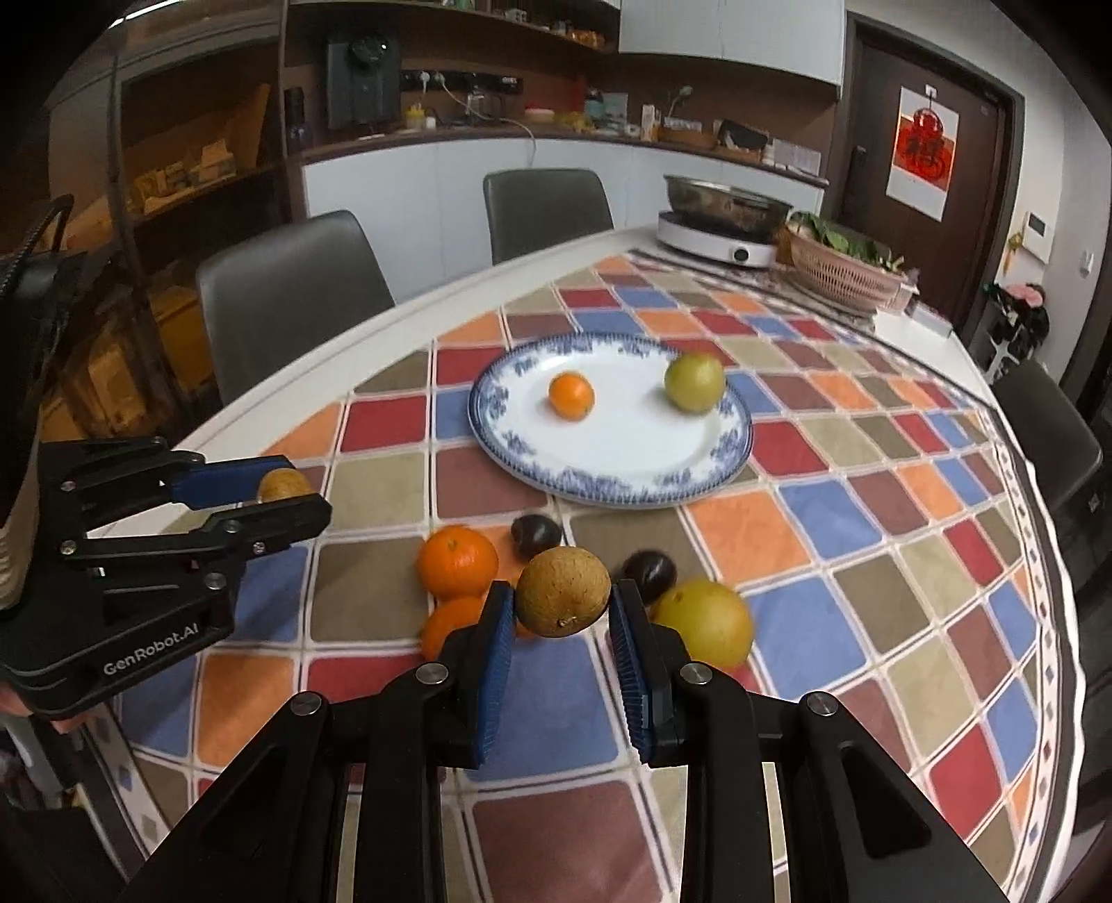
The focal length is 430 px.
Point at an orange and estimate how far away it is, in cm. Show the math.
Pixel: (569, 393)
Edge pixels: (557, 376), (586, 415)
Span in the image = √((586 - 557)² + (415 - 376)²) = 49 px
Real span ≈ 3.6 cm
Depth = focal length × real span / span in the image = 430 × 3.6 / 49 = 31.6 cm
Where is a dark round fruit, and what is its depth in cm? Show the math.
Pixel: (534, 534)
Edge pixels: (514, 544), (555, 522)
Span in the image = √((555 - 514)² + (544 - 522)²) = 47 px
Real span ≈ 2.4 cm
Depth = focal length × real span / span in the image = 430 × 2.4 / 47 = 22.0 cm
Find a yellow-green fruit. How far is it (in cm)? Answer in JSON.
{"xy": [712, 619], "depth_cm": 16.1}
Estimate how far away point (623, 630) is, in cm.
9.7
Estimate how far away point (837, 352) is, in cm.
46.1
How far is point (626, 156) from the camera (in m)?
1.49
